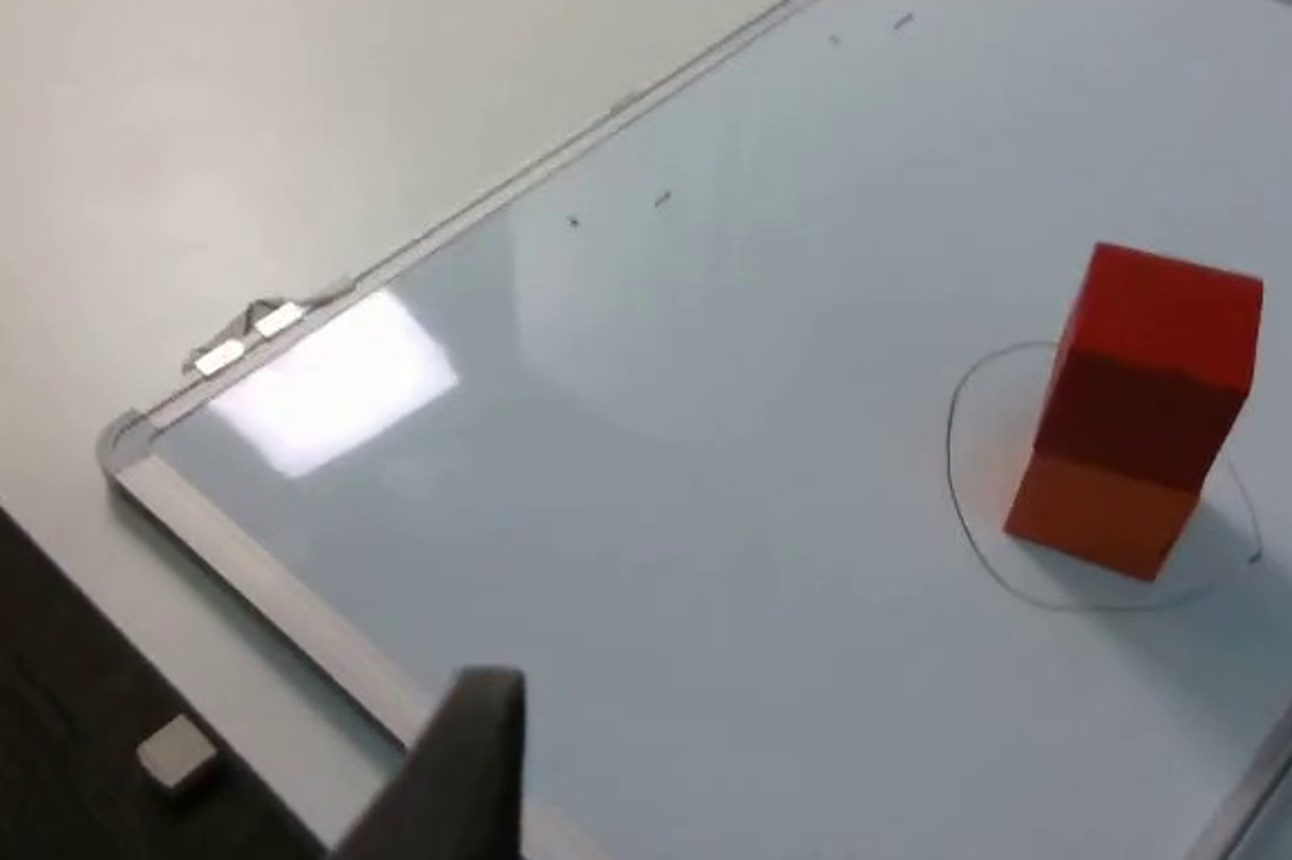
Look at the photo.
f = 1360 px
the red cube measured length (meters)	0.105
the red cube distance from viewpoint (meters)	0.388
